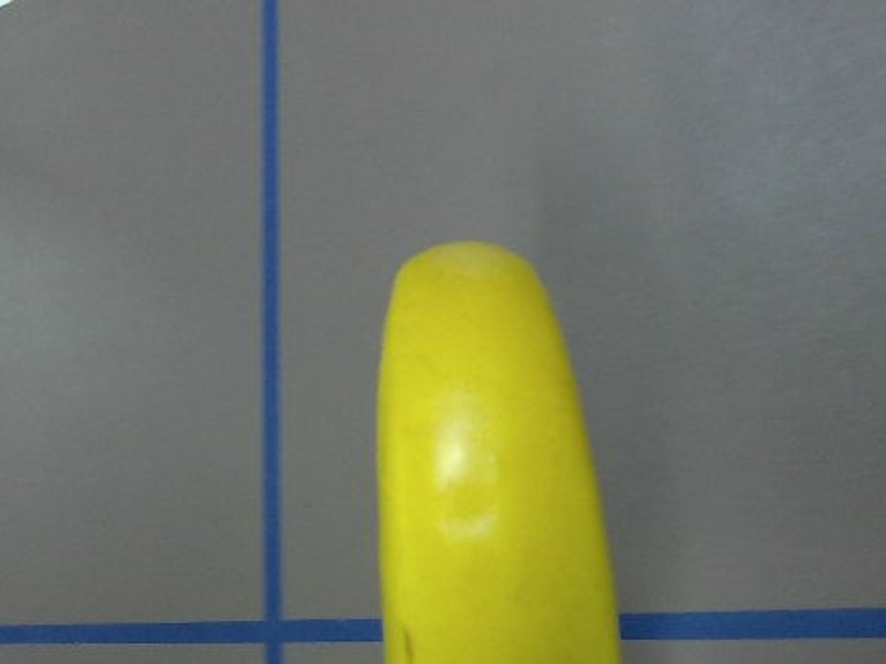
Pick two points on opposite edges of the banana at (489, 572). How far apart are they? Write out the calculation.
Physical size ≈ 3.9 cm
Opposite edges: (382, 580), (609, 564)
Size in the image = √((609 - 382)² + (580 - 564)²) = 228 px
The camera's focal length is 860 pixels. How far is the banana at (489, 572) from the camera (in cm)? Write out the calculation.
Distance from the camera = focal length × physical size / size in the image = 860 × 3.9 / 228 = 14.7 cm
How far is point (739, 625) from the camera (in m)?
0.314
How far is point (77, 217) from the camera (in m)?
0.491
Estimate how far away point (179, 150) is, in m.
0.466
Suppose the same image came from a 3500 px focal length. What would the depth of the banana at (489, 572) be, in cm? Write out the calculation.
Distance from the camera = focal length × physical size / size in the image = 3500 × 3.9 / 228 = 59.9 cm
